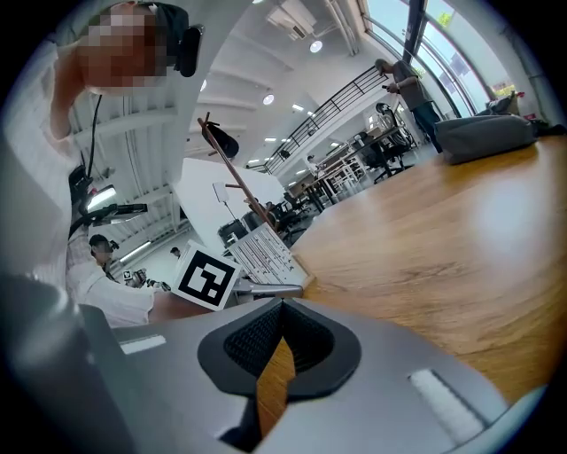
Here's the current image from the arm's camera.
depth at the spot at pixel (198,147) (metres): 4.38
the spot at pixel (287,168) z-depth (metres): 6.10
the spot at pixel (198,147) to the spot at pixel (262,251) straight line (metres): 6.28
closest to lens, the spot at pixel (260,104) or the spot at pixel (262,251): spot at pixel (262,251)
Euclidean the spot at pixel (260,104)–the spot at pixel (381,229) (metres): 6.57
which nearer the spot at pixel (180,160) or the spot at pixel (381,229): spot at pixel (381,229)
the spot at pixel (201,224) z-depth (metres): 2.40
